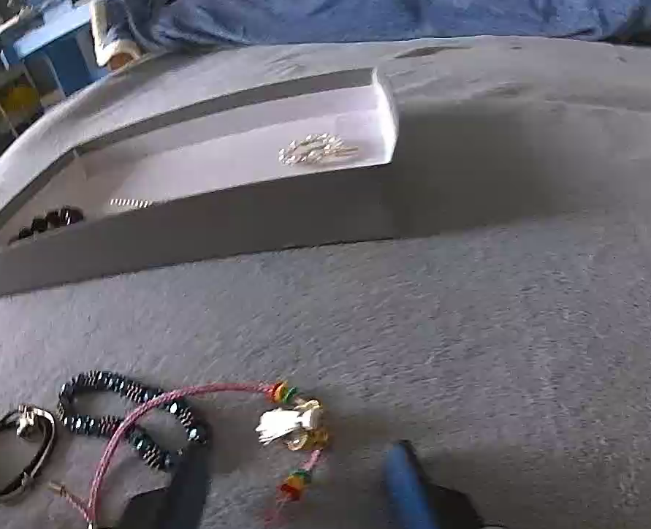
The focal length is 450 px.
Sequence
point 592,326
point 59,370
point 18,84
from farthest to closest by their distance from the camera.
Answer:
point 18,84 > point 59,370 > point 592,326

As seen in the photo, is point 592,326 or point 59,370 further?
point 59,370

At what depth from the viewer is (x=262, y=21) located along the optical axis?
2.815ft

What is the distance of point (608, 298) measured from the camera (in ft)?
0.492

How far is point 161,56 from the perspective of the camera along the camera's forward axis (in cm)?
88.6

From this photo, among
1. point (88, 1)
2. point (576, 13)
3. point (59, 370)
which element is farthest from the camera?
point (88, 1)

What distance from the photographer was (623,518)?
0.085 meters

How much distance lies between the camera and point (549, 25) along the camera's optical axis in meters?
0.674

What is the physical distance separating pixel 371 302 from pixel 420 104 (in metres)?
0.253

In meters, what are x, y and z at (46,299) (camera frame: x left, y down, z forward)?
(0.163, 0.014, 0.228)

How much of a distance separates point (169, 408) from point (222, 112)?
28.2 cm

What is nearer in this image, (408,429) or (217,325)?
(408,429)

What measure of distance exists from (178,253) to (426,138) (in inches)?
7.20

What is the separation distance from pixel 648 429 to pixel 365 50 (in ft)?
2.095

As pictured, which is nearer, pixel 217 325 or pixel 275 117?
pixel 217 325

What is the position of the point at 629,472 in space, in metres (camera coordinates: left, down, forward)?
(-0.087, 0.053, 0.095)

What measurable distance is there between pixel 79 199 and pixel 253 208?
0.240m

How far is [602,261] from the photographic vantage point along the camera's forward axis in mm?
167

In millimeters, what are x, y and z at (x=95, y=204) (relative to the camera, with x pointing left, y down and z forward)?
(182, -54, 326)

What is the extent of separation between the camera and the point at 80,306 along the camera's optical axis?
212 mm

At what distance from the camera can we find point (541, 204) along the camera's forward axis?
209 mm

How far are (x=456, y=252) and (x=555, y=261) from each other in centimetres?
4.4

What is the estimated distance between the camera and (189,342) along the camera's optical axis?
0.566 feet
